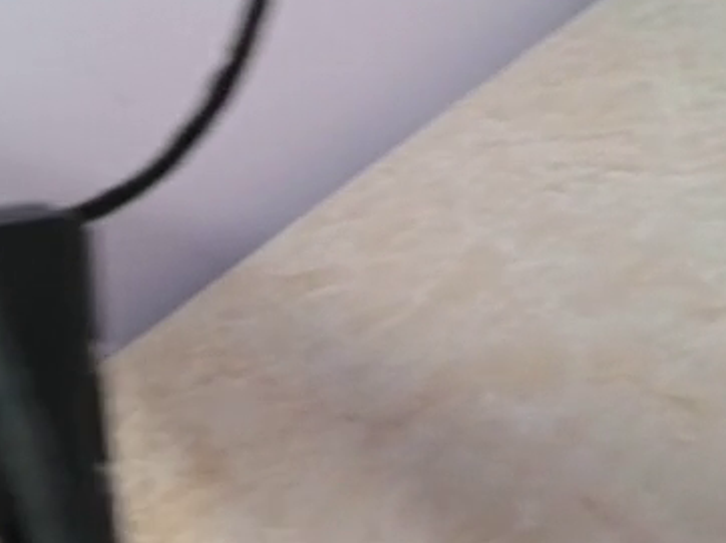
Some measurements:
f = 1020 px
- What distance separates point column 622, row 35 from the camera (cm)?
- about 78 centimeters
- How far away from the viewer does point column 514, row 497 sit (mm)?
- about 442 millimeters
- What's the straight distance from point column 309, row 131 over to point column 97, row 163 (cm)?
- about 18 centimeters
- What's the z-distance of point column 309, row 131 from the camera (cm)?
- about 83 centimeters
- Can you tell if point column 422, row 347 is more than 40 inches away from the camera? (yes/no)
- no
